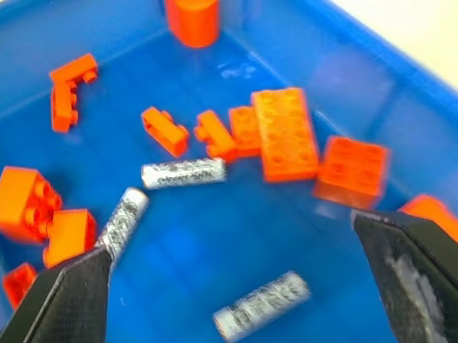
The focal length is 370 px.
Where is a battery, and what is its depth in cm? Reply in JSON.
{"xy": [273, 298], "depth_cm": 18.5}
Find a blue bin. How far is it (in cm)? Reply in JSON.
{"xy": [209, 243], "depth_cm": 20.1}
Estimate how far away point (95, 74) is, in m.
0.244
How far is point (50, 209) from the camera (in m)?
0.204
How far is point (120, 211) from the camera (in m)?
0.204
